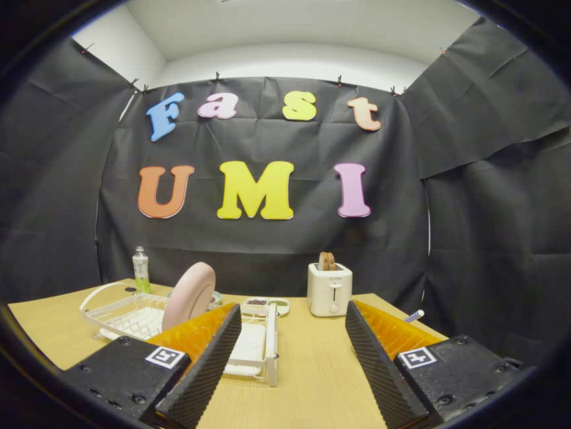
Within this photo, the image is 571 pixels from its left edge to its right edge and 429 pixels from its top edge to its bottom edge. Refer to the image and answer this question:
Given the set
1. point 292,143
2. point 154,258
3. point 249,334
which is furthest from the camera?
point 292,143

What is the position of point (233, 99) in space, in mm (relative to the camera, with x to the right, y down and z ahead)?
(-313, -772, 1059)

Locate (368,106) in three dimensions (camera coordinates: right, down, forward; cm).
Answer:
(50.6, -78.1, 110.1)

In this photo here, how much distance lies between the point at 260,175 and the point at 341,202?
409mm

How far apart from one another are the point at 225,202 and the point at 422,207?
1005 mm

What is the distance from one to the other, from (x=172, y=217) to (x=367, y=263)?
3.207 ft

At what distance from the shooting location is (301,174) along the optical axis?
3.351 ft

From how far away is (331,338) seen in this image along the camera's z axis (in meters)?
0.408

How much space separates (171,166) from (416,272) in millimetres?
1418

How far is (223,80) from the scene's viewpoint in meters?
1.083

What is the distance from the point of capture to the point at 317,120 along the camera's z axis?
42.77 inches

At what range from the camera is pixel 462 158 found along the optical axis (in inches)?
26.98

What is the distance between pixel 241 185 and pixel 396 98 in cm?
120.7

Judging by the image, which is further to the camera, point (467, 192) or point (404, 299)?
point (404, 299)

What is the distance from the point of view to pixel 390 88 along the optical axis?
117.2 centimetres

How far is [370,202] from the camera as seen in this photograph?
39.61 inches

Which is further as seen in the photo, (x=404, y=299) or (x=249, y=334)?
(x=404, y=299)

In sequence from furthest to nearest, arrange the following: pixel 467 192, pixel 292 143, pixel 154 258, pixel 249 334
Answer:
pixel 292 143, pixel 154 258, pixel 467 192, pixel 249 334

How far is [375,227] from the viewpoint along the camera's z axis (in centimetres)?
98.7

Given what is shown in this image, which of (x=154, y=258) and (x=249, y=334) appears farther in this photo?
(x=154, y=258)

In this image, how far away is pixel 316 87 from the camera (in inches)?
44.60

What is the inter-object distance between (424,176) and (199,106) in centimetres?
136.2

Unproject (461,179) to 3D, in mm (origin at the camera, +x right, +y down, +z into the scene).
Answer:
(797, -193, 715)
